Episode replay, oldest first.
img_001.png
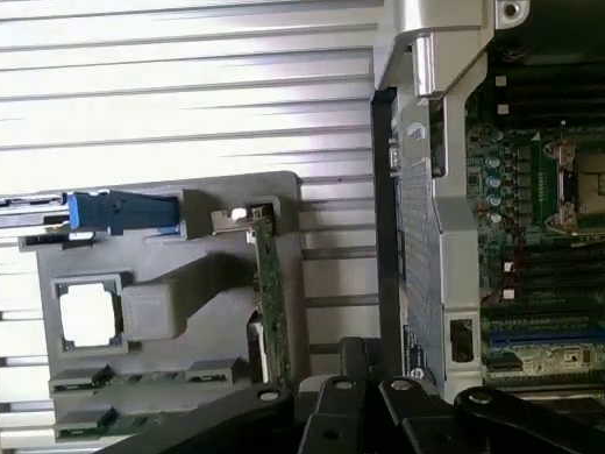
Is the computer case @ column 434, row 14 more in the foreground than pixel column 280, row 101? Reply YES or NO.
YES.
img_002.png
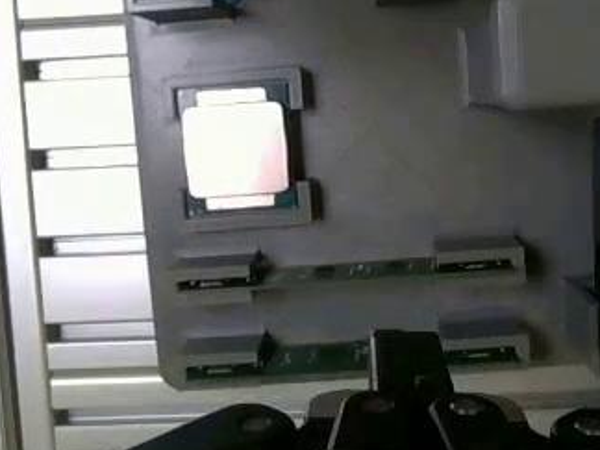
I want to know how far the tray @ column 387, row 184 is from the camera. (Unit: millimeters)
309 mm, roughly.
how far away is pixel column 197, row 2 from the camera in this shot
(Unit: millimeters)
Its depth is about 268 mm.
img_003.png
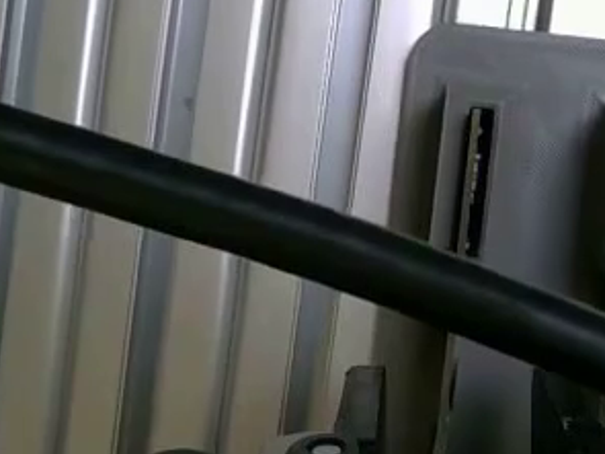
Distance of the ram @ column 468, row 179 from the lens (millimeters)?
Somewhere near 156 mm.
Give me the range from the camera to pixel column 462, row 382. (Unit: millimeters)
I'd say 184 mm.
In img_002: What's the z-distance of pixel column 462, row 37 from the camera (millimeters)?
That's 294 mm.
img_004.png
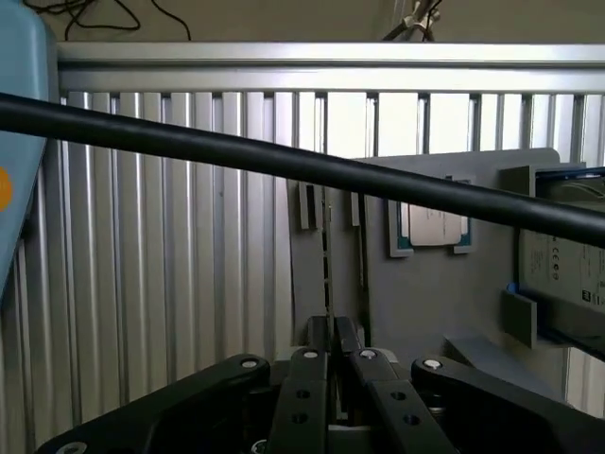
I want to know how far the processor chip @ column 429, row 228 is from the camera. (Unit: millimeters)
Close to 270 mm.
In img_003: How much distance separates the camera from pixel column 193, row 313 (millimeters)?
The depth is 202 mm.
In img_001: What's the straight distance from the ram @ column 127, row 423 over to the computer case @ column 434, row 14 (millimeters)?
About 369 mm apart.
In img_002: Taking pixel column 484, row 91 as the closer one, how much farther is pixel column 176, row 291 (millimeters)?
The gap is 53 mm.
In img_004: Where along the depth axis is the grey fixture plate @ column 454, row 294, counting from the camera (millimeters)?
It's 287 mm away.
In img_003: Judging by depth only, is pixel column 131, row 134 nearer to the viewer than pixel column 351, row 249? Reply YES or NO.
NO.
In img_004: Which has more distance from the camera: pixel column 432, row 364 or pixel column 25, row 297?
Pixel column 25, row 297.
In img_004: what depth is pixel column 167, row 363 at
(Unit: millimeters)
Depth: 301 mm.
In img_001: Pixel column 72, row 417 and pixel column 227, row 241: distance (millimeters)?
Looks like 191 mm.
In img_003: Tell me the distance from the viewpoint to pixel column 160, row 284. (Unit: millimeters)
Looks like 205 mm.
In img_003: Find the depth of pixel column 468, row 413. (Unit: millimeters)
Somewhere near 184 mm.
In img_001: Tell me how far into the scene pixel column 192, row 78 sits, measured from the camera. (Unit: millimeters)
378 mm or so.
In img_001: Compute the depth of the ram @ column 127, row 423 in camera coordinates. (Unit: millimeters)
It's about 377 mm away.
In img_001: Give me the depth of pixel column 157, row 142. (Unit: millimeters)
381 mm from the camera.
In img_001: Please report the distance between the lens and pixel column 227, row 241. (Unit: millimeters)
About 371 mm.
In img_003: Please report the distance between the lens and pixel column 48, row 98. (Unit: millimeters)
It's about 204 mm away.
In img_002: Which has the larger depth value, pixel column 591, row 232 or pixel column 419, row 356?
That's pixel column 591, row 232.
